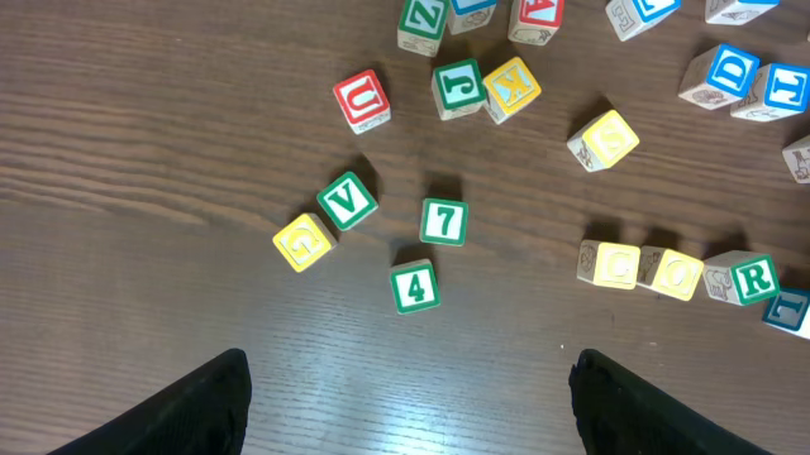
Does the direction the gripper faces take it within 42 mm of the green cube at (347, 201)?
No.
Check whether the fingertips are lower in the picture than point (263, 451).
No.
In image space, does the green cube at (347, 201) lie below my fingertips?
No.
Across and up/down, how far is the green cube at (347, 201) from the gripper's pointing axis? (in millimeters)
41 left, 35 down
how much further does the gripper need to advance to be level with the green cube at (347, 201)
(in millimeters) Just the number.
188
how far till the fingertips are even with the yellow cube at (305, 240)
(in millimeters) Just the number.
177
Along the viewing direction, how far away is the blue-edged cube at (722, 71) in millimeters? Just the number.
280
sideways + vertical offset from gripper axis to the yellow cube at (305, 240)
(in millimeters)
69 left, 59 down
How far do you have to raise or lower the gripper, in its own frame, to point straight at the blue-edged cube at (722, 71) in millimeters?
46 up
